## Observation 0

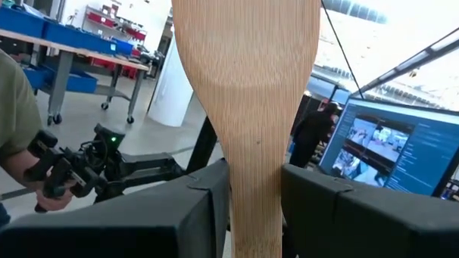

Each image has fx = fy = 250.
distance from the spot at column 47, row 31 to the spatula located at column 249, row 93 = 344 cm
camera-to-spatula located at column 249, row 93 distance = 10 cm
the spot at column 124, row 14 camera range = 494 cm
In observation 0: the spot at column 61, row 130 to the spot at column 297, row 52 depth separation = 306 cm
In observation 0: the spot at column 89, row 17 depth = 479 cm
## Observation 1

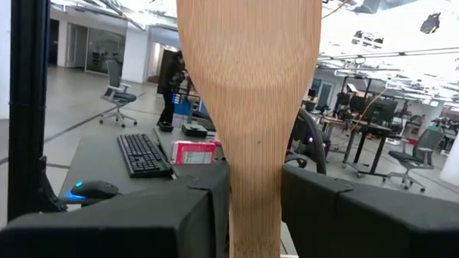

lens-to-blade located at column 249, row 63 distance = 10 cm
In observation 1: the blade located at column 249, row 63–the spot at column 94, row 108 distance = 557 cm
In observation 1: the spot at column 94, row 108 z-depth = 496 cm
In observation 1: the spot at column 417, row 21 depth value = 444 cm
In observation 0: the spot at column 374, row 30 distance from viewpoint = 387 cm
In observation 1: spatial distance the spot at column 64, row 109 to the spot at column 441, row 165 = 783 cm
